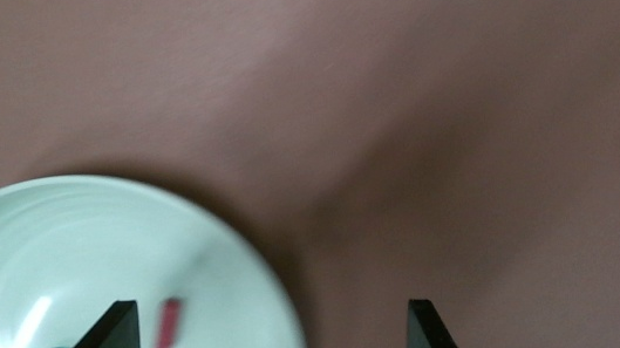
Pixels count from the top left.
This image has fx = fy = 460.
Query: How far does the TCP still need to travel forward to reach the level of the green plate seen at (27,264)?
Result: 6.1 cm
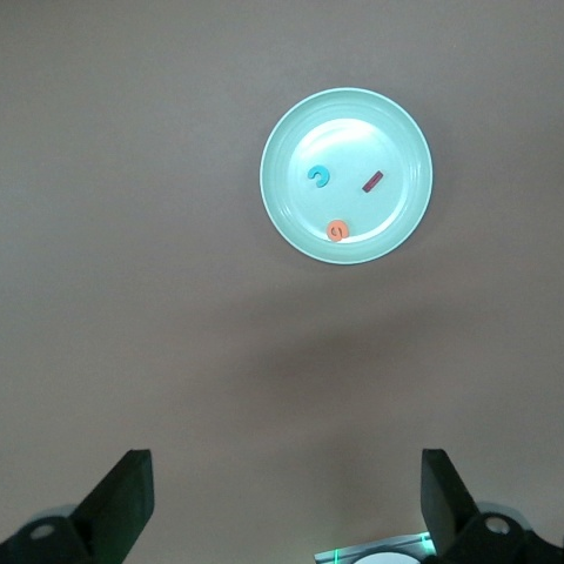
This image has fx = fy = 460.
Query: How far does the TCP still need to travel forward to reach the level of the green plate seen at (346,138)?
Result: 38.3 cm
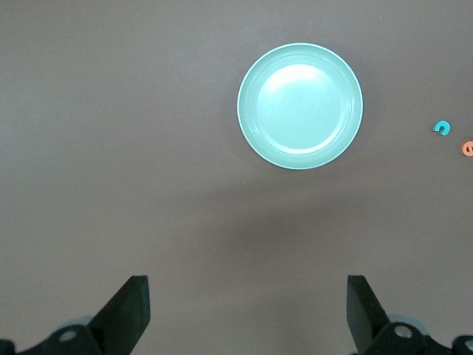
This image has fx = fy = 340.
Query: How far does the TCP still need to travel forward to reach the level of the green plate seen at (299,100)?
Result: 39.2 cm
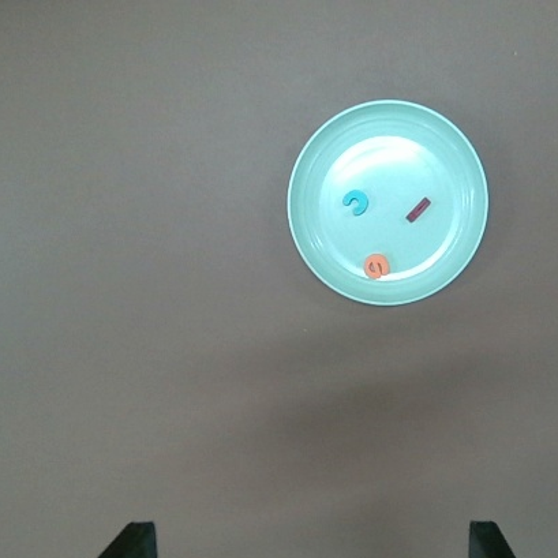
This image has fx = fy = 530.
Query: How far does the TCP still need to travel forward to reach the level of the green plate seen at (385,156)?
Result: 38.3 cm
